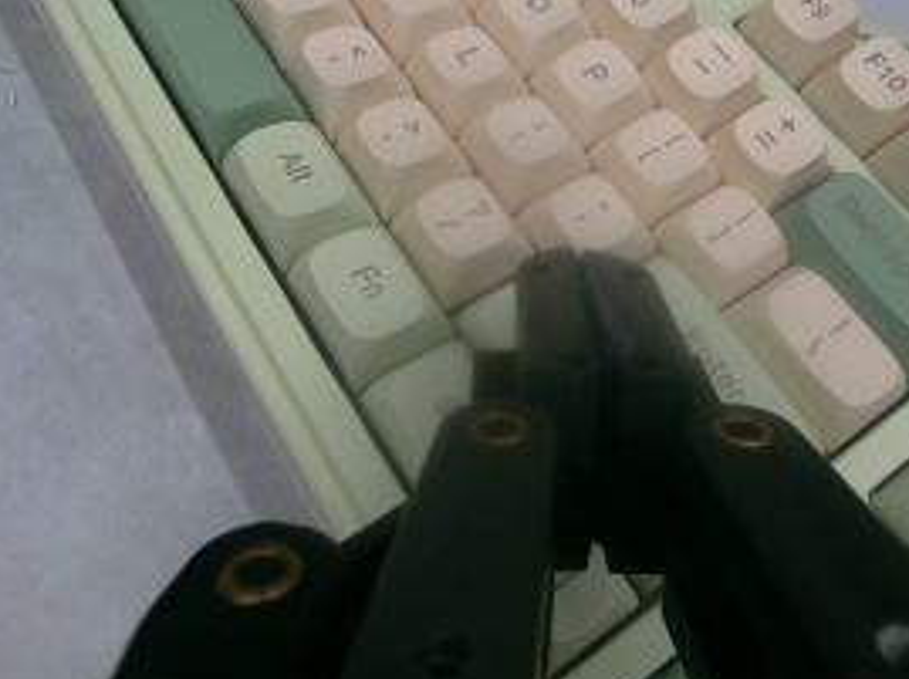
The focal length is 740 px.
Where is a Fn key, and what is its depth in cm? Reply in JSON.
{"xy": [366, 295], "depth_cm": 10.9}
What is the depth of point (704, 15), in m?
0.150
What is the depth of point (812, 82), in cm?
14.1
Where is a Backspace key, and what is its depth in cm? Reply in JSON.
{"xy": [890, 278], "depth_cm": 11.9}
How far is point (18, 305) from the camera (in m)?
0.128
